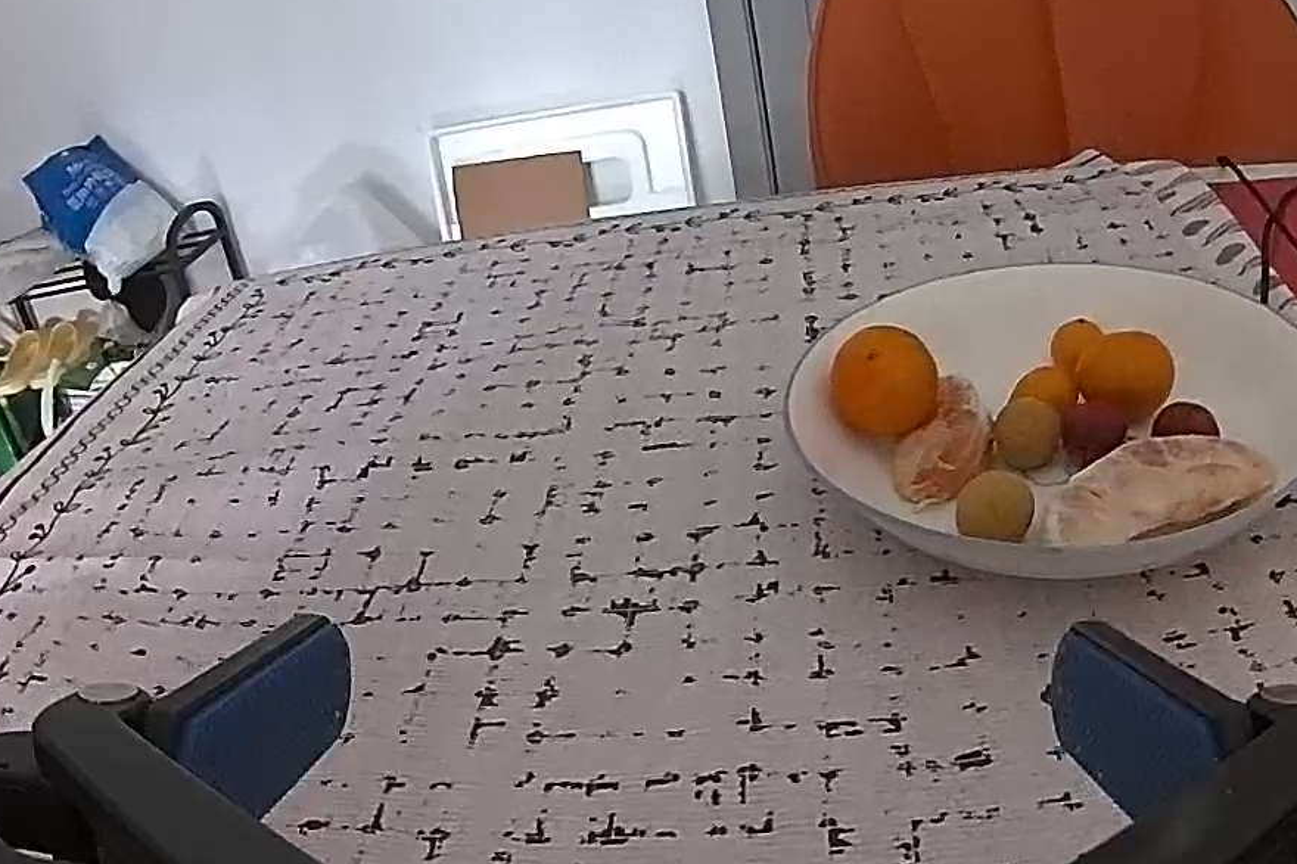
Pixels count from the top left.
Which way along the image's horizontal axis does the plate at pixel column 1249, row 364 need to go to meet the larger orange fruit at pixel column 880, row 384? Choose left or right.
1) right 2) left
2)
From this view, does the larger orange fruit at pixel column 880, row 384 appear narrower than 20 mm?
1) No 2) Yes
1)
